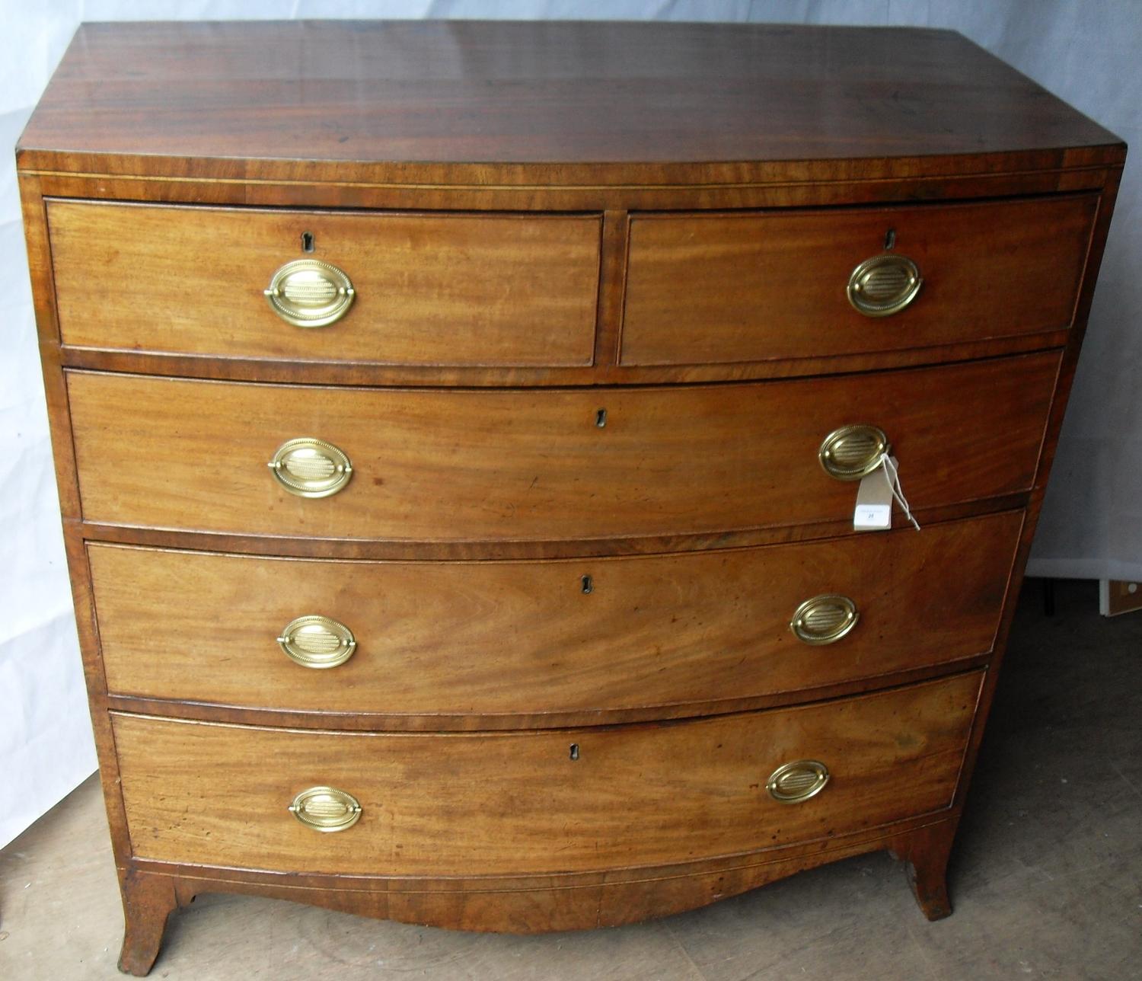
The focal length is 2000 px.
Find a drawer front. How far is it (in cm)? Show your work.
Position in the image: (547, 455)
Opposite edges: (81, 468), (1041, 434)
Size in pixels = √((1041 - 81)² + (468 - 434)²) = 961 px
Physical size ≈ 95.5 cm
Depth = focal length × physical size / size in pixels = 2000 × 95.5 / 961 = 198.8 cm
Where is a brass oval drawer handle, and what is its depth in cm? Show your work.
Position in the image: (310, 292)
Opposite edges: (264, 290), (355, 295)
Size in pixels = √((355 - 264)² + (295 - 290)²) = 91 px
Physical size ≈ 8.6 cm
Depth = focal length × physical size / size in pixels = 2000 × 8.6 / 91 = 189.0 cm
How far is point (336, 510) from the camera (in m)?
1.988
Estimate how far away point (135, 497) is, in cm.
198.3
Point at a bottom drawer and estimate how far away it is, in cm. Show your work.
Position in the image: (537, 788)
Opposite edges: (126, 809), (955, 768)
Size in pixels = √((955 - 126)² + (809 - 768)²) = 830 px
Physical size ≈ 91.1 cm
Depth = focal length × physical size / size in pixels = 2000 × 91.1 / 830 = 219.5 cm
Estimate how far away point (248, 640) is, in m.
2.061
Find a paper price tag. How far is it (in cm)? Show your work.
Position in the image: (874, 503)
Opposite edges: (870, 530), (882, 464)
Size in pixels = √((882 - 870)² + (530 - 464)²) = 67 px
Physical size ≈ 7.0 cm
Depth = focal length × physical size / size in pixels = 2000 × 7.0 / 67 = 209.0 cm
